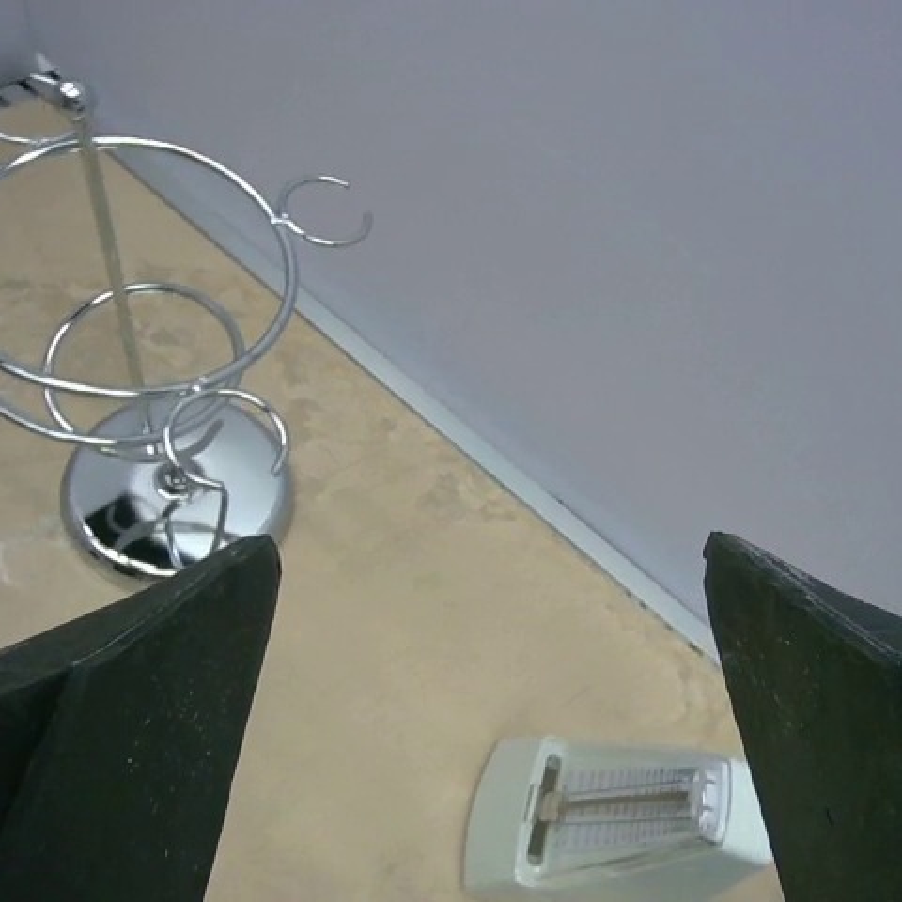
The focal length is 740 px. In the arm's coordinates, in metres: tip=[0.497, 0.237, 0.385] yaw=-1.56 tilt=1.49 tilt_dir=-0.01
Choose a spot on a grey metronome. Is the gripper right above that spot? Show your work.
Grey metronome: pixel (624, 818)
Going straight down, the gripper lands at: (312, 825)
Gap right in the image ≈ 0.131 m
Gap up in the image ≈ -0.011 m
Image right, in the arm's axes = (cos(yaw), sin(yaw)) = (cos(-1.56), sin(-1.56)) = (0.011, -1.000)
Image up, in the arm's axes = (-sin(yaw), cos(yaw)) = (1.000, 0.011)
Move = gap right × image right + gap up × image up = 0.131 × (0.011, -1.000) + (-0.011) × (1.000, 0.011) = (-0.010, -0.131) m
New position = tip + move = (0.497, 0.237) + (-0.010, -0.131) = (0.487, 0.106) m
Length of the move = √((-0.010)² + (-0.131)²) = 0.131 m
Lined up (within 0.02 m)? 0.131 ≥ 0.02, so no
